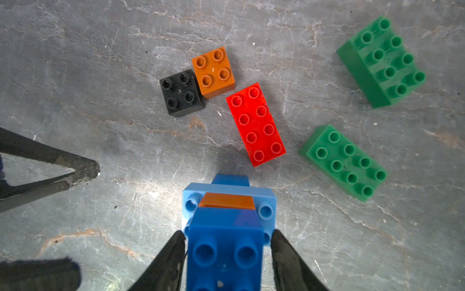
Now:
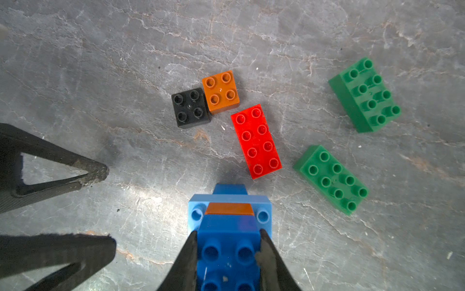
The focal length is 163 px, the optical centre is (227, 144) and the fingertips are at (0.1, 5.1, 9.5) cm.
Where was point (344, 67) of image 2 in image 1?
[354, 32]
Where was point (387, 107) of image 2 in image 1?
[408, 74]
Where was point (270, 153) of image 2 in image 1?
[272, 137]
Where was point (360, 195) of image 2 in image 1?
[378, 178]
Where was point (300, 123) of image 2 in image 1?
[305, 101]
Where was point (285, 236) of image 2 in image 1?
[292, 227]
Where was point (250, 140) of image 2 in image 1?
[248, 123]
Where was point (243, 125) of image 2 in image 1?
[239, 107]
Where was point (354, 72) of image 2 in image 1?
[367, 35]
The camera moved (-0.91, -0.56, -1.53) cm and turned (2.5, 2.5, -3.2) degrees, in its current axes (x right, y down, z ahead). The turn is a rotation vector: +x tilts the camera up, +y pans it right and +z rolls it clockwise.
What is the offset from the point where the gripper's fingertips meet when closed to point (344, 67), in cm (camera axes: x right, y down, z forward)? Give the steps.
Match in image 1: (354, 32)
Lens distortion: small, but non-square pixels can throw off triangulation
Estimated depth ≈ 17.9 cm
Right of the camera ≈ 12.8 cm
Down from the camera ≈ -8.0 cm
From the fingertips = (right, down, depth) - fingertips = (12.8, -8.0, 17.9) - (0.1, 5.1, 9.5) = (12.7, -13.1, 8.4) cm
If I closed now, would that point be between the fingertips? no
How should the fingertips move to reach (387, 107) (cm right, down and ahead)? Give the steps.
Match in image 1: (408, 74)
Lens distortion: small, but non-square pixels can throw off triangulation
Estimated depth ≈ 15.8 cm
Right of the camera ≈ 15.5 cm
Down from the camera ≈ -3.4 cm
From the fingertips = (right, down, depth) - fingertips = (15.5, -3.4, 15.8) - (0.1, 5.1, 9.5) = (15.4, -8.5, 6.3) cm
If I closed now, would that point be between the fingertips? no
